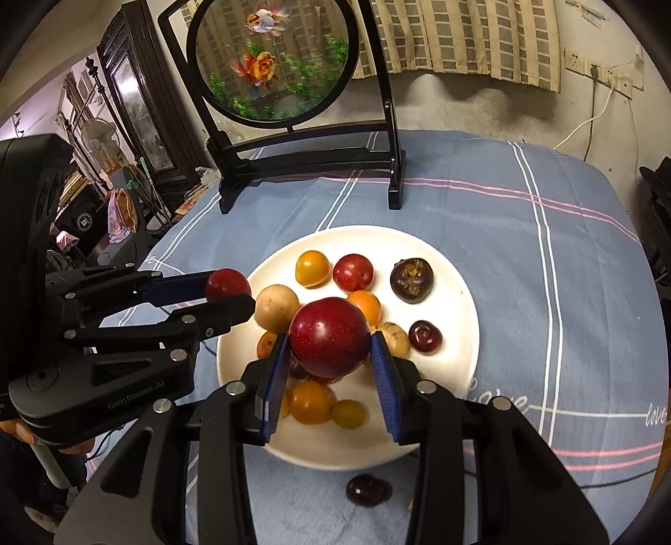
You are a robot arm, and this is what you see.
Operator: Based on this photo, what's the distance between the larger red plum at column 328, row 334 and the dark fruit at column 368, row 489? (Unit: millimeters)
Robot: roughly 148mm
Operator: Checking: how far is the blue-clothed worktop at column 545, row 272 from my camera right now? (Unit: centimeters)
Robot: Roughly 21.6cm.
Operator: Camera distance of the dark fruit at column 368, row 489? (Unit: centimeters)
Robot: Depth: 14.3cm.
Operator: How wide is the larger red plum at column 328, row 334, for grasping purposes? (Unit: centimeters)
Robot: Best guess: 3.6cm.
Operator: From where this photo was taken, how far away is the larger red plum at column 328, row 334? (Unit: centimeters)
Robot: Approximately 10.3cm.
